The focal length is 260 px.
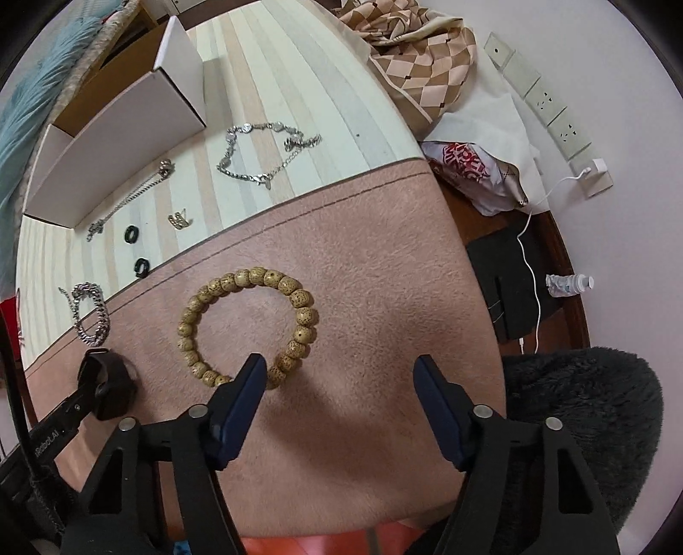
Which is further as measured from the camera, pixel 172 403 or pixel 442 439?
pixel 172 403

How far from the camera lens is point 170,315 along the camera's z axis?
5.49 inches

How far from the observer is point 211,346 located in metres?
0.137

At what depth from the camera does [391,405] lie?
0.426 feet

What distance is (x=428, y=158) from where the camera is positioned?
511mm

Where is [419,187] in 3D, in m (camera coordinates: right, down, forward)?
(0.046, -0.059, 0.138)

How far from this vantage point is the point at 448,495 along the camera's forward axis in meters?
0.122

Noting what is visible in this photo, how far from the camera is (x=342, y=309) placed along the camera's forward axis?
13.5cm

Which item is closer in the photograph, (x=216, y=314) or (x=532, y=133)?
(x=216, y=314)

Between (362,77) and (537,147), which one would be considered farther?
(537,147)

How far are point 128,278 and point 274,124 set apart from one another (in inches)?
5.82

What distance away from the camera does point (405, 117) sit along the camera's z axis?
18.22 inches

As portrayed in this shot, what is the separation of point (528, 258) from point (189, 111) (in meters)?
0.700

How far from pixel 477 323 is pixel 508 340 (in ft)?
1.730

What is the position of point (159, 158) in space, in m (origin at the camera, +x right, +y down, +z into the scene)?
(-0.141, -0.103, 0.151)

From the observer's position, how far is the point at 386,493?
0.125 metres

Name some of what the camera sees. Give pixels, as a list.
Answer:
- longer silver necklace [264,149]
- wooden bead bracelet [247,324]

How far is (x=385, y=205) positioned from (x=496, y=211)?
56.0cm
